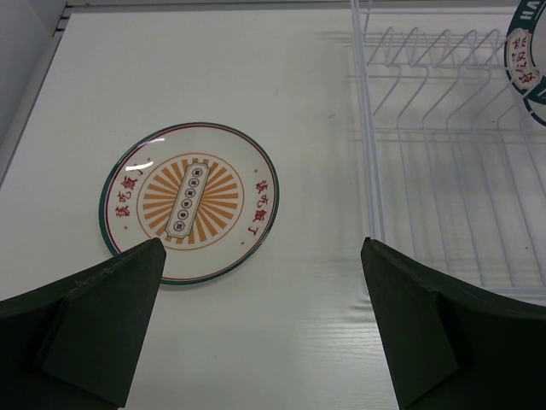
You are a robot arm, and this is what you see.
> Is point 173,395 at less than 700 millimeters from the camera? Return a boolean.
True
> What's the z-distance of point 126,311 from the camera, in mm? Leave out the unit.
111
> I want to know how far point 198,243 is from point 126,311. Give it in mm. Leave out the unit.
255
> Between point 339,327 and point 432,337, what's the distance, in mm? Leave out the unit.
258
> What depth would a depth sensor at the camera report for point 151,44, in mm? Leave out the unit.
513
